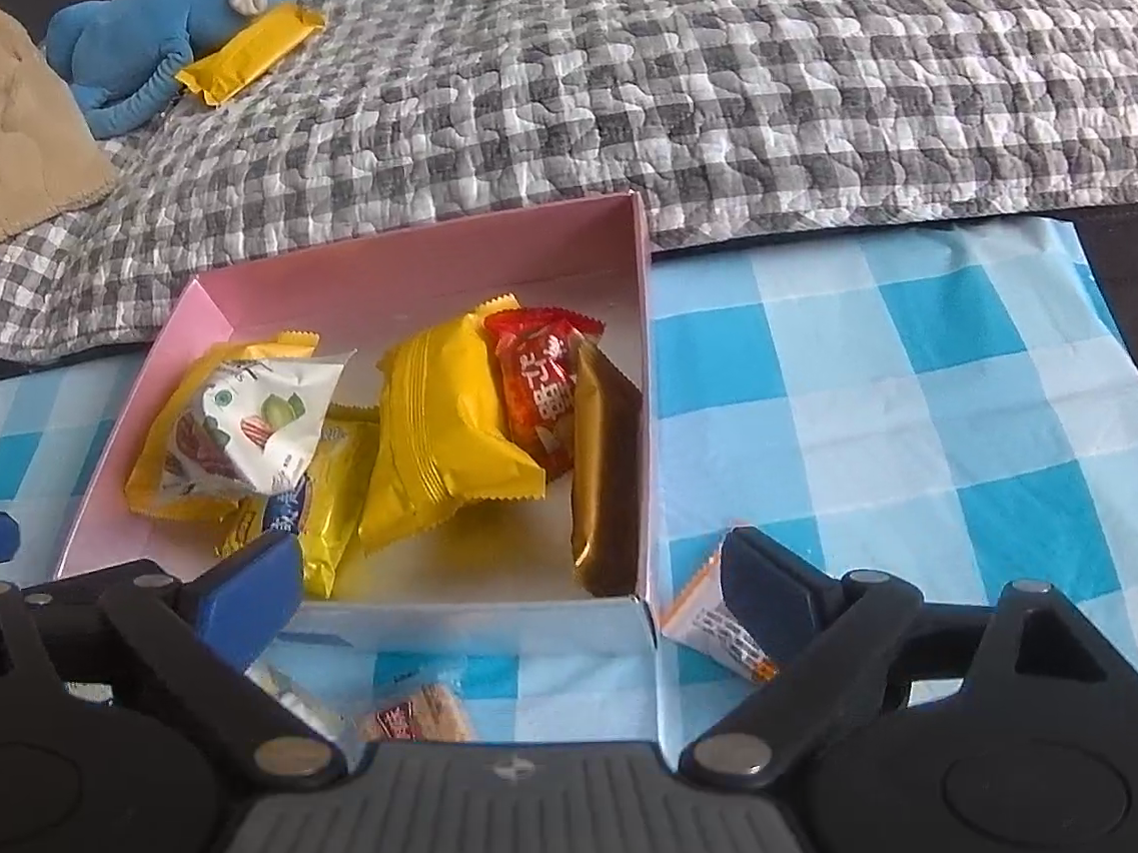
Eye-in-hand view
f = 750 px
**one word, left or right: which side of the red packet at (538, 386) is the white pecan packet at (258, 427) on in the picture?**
Left

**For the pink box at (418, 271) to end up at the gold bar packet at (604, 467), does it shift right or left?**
Right

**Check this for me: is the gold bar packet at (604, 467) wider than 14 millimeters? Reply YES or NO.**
YES

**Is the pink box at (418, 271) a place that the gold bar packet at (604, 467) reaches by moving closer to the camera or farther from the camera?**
Farther

